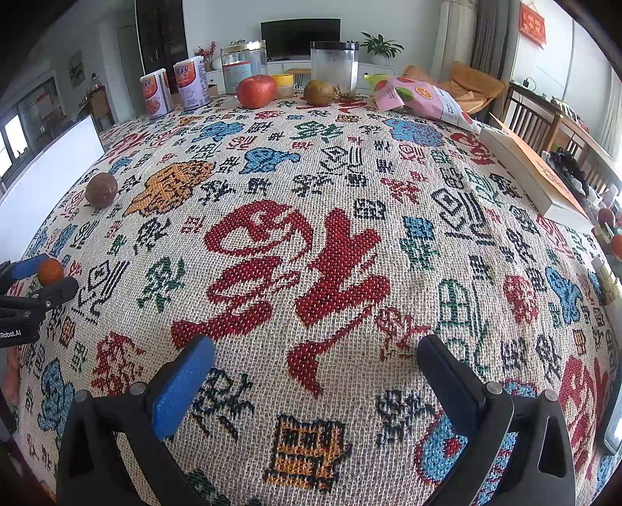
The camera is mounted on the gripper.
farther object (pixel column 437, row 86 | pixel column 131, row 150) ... pixel column 437, row 86
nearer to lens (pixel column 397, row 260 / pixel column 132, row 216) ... pixel column 397, row 260
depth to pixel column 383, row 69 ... 1.803 metres
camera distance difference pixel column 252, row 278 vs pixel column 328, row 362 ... 0.027 metres
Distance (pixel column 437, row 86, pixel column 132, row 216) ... 2.239 metres
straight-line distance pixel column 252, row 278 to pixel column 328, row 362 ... 0.063 metres
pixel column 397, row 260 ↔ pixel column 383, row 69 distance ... 2.757 metres
